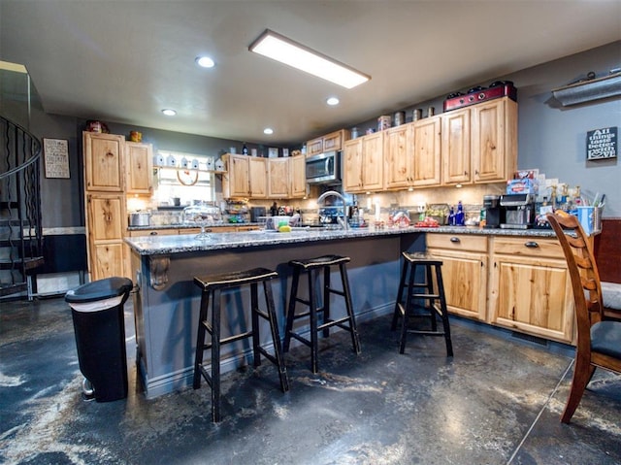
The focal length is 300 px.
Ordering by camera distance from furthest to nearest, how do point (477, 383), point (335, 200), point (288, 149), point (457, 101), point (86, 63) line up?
1. point (288, 149)
2. point (335, 200)
3. point (457, 101)
4. point (86, 63)
5. point (477, 383)

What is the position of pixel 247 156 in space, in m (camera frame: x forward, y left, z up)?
(5.33, 1.12, 1.36)

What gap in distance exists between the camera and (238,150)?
559 cm

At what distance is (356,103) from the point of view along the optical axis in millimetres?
3820

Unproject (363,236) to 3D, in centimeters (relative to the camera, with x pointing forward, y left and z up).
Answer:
(263, -47, -3)

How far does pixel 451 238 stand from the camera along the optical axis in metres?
2.88

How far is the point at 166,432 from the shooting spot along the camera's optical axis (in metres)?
1.46

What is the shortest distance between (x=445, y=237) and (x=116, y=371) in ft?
9.32

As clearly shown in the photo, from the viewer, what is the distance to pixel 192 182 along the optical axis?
16.9 ft

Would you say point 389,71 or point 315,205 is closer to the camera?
point 389,71

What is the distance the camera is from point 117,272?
4043 millimetres

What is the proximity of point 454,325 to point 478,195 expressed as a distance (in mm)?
1457

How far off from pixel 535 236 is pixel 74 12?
3725mm

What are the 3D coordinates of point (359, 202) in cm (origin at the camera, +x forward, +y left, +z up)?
(466, -77, 47)

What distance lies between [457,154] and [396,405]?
2.61 metres

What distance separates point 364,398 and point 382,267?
158 cm

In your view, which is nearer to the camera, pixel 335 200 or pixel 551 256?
pixel 551 256

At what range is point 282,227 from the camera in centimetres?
280

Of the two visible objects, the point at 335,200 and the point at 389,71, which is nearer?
the point at 389,71

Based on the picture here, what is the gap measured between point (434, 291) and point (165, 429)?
2.56 m

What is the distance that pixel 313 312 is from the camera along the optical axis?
201 centimetres

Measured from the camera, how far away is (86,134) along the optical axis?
3863 mm

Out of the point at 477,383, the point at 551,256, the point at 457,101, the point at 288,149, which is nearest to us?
the point at 477,383
